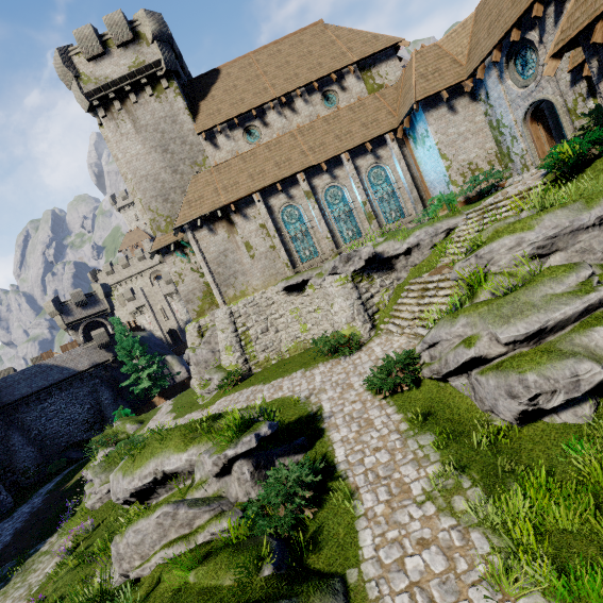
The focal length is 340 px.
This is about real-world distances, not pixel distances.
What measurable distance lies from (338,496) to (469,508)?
9.06 feet

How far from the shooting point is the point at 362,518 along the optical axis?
6519 millimetres

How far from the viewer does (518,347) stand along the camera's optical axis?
24.0 feet

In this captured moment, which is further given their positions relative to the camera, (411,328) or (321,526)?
(411,328)

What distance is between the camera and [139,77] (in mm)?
23346

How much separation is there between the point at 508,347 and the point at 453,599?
4.76m

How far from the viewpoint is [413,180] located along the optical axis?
71.2ft

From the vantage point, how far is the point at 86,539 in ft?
48.5

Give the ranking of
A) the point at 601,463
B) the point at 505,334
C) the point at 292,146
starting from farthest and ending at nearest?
the point at 292,146
the point at 505,334
the point at 601,463

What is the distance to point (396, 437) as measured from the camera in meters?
8.42

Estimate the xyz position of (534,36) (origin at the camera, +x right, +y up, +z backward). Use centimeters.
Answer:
(943, 1072, -1399)

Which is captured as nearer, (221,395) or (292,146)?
(221,395)

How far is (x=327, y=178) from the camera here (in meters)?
21.6

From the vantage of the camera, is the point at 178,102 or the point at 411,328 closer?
the point at 411,328

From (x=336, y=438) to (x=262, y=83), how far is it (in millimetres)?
24979

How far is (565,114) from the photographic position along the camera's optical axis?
46.4 ft

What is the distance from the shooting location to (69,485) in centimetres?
2520

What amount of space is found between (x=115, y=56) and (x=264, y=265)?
57.2ft

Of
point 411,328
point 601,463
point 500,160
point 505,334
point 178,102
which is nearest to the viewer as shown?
point 601,463

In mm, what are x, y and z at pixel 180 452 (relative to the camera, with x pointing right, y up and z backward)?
(-3697, -4607, -10289)

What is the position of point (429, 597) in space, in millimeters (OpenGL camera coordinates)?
(1807, -4189, -4751)

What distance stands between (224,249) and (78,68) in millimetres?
16053

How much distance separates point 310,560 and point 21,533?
24789mm
